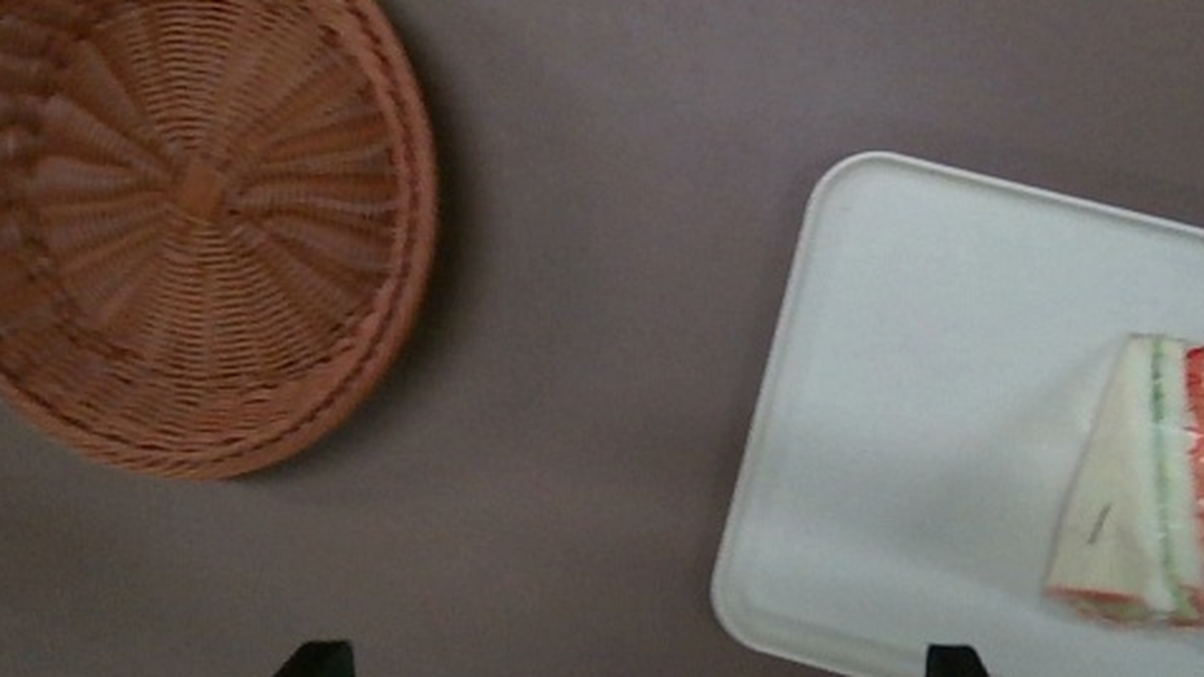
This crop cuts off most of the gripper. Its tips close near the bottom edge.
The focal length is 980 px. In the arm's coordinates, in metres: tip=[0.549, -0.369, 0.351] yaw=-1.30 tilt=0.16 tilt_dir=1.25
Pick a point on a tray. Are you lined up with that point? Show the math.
Tray: pixel (917, 407)
Going straight down, the gripper lands at: (782, 388)
Gap right in the picture ≈ 0.068 m
Gap up in the picture ≈ -0.010 m
Picture right, in the arm's axes = (cos(yaw), sin(yaw)) = (cos(-1.30), sin(-1.30)) = (0.267, -0.964)
Picture up, in the arm's axes = (-sin(yaw), cos(yaw)) = (0.964, 0.267)
Move = gap right * picture right + gap up * picture up = 0.068 * (0.267, -0.964) + (-0.010) * (0.964, 0.267) = (0.009, -0.068) m
Target = tip + move = (0.549, -0.369) + (0.009, -0.068) = (0.558, -0.437) m
Distance to move = sqrt(0.009^2 + (-0.068)^2) = 0.069 m
Lined up (within 0.02 m)? 0.069 >= 0.02, so no
